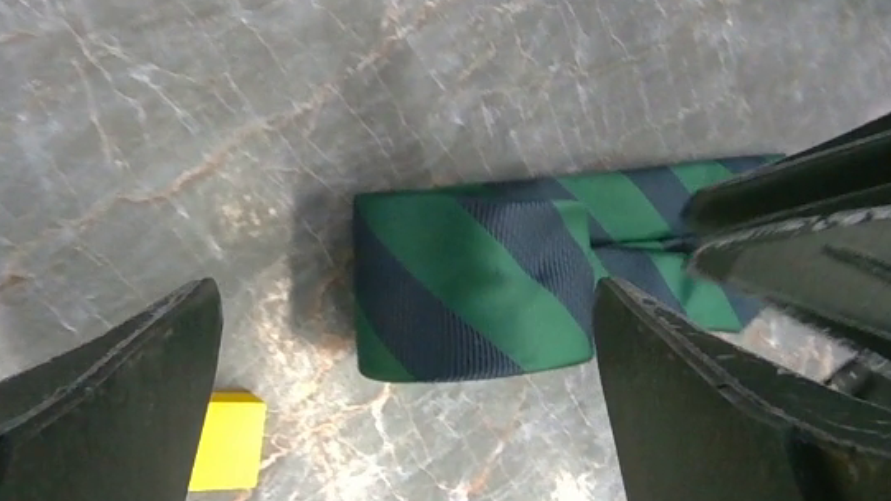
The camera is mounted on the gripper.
If I want to set a napkin beside the dark green-and-navy plaid fabric necktie on the side away from the yellow block located at (231, 437), which side of the dark green-and-navy plaid fabric necktie is that in the image, right or left?
Right
If a vertical line is drawn on the image halfway between the yellow block located at (231, 437) and the dark green-and-navy plaid fabric necktie, is the yellow block located at (231, 437) to its right or left?
Left
A graduated filter darkens the photo progressively toward its top edge. Which of the yellow block located at (231, 437) or the dark green-and-navy plaid fabric necktie gets darkened more?
The dark green-and-navy plaid fabric necktie
